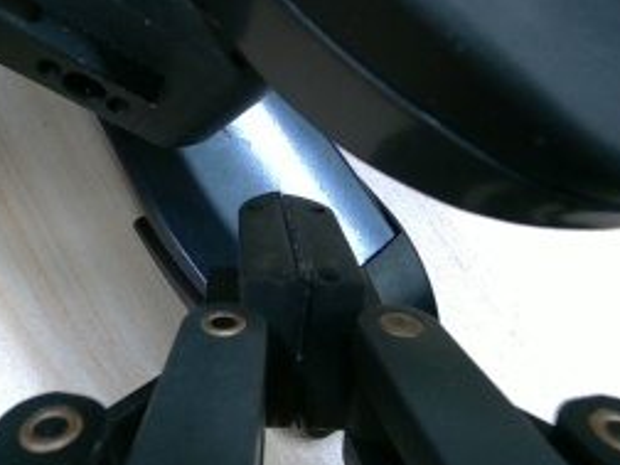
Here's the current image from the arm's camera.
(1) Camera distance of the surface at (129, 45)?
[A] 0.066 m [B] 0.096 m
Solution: A
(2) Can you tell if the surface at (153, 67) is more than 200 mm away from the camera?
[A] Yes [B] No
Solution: B
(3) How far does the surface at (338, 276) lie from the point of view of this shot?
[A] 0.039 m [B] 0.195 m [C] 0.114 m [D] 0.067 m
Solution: D
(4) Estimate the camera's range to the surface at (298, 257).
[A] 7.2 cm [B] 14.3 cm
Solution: A
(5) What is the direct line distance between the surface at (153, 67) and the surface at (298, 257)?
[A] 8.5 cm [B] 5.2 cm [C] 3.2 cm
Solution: C
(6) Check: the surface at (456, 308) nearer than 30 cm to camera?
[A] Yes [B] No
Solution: A
